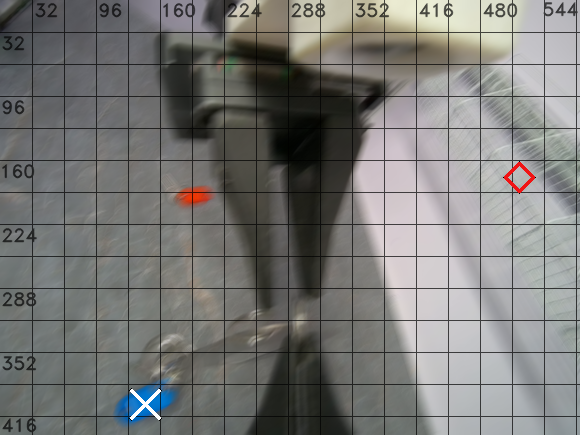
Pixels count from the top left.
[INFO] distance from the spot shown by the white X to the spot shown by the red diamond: 64.6 centimetres
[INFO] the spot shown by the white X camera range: 22.3 centimetres
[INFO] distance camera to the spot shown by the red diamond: 44.6 centimetres
